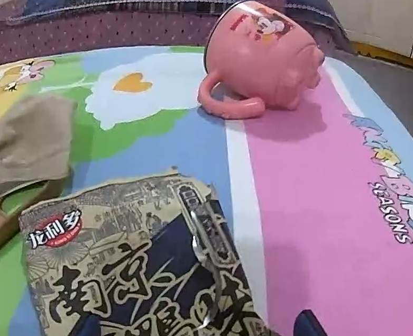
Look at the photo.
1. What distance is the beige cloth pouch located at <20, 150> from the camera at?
166 mm
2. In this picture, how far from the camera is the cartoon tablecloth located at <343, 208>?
166 mm
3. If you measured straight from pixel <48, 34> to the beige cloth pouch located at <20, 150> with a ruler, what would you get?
965 mm
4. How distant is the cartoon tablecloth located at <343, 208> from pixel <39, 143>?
172 mm
